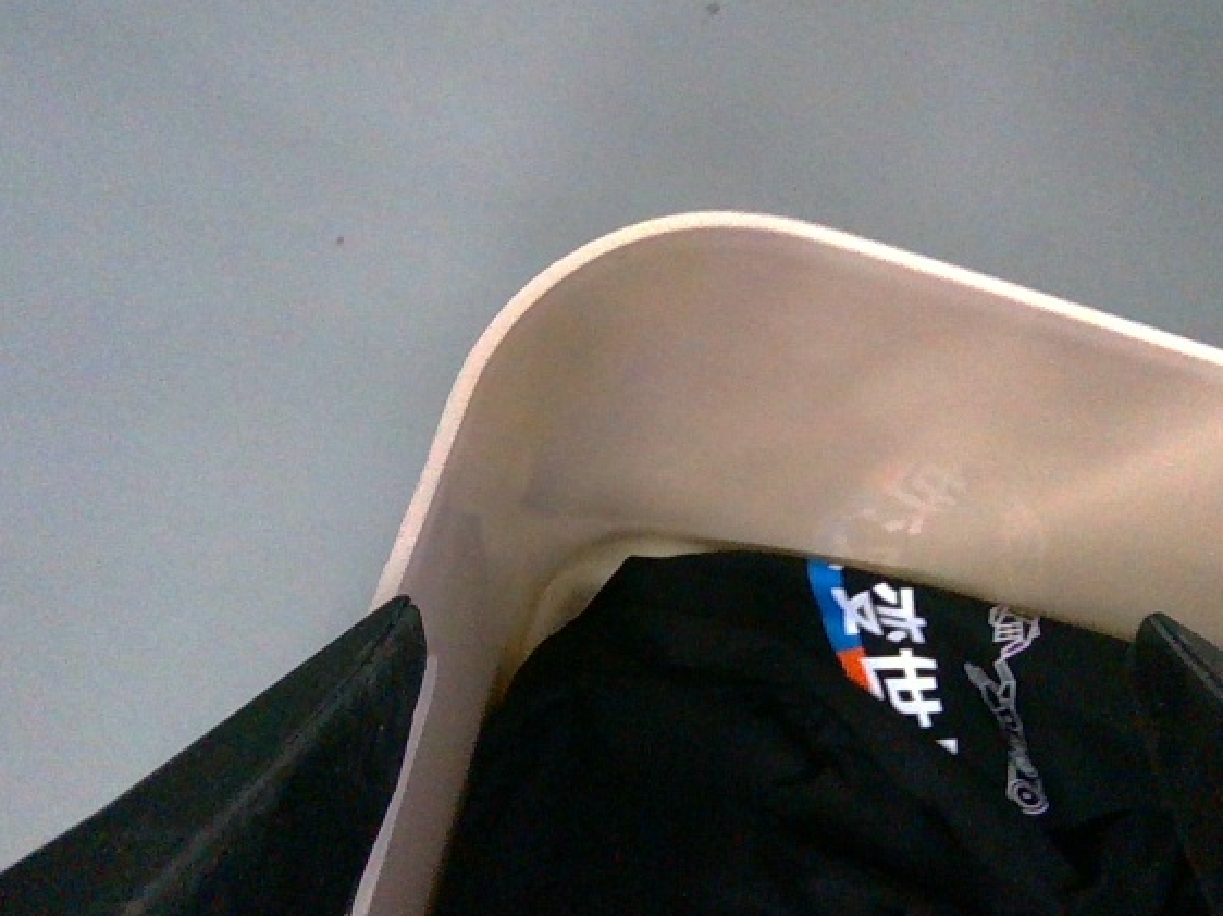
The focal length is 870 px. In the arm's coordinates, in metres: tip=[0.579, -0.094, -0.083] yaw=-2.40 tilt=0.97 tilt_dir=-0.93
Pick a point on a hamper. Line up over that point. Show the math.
Hamper: pixel (869, 394)
Where the gripper would land: (613, 789)
Gap right in the image: about 0.042 m
Gap up in the image: about 0.077 m
Image right, in the arm's axes = (cos(yaw), sin(yaw)) = (cos(-2.40), sin(-2.40)) = (-0.737, -0.675)
Image up, in the arm's axes = (-sin(yaw), cos(yaw)) = (0.675, -0.737)
Move = gap right * image right + gap up * image up = 0.042 * (-0.737, -0.675) + 0.077 * (0.675, -0.737) = (0.021, -0.085) m
Goal = tip + move = (0.579, -0.094) + (0.021, -0.085) = (0.600, -0.179) m
Length of the move = sqrt(0.021^2 + (-0.085)^2) = 0.088 m
Lined up before moving (within 0.02 m)? 0.088 >= 0.02, so no
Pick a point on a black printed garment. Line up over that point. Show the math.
Black printed garment: pixel (693, 808)
Where the gripper would land: (613, 789)
Gap right in the image: about 0.026 m
Gap up in the image: about -0.005 m
Image right, in the arm's axes = (cos(yaw), sin(yaw)) = (cos(-2.40), sin(-2.40)) = (-0.737, -0.675)
Image up, in the arm's axes = (-sin(yaw), cos(yaw)) = (0.675, -0.737)
Move = gap right * image right + gap up * image up = 0.026 * (-0.737, -0.675) + (-0.005) * (0.675, -0.737) = (-0.023, -0.014) m
Goal = tip + move = (0.579, -0.094) + (-0.023, -0.014) = (0.556, -0.108) m
Length of the move = sqrt((-0.023)^2 + (-0.014)^2) = 0.027 m
Lined up before moving (within 0.02 m)? 0.027 >= 0.02, so no
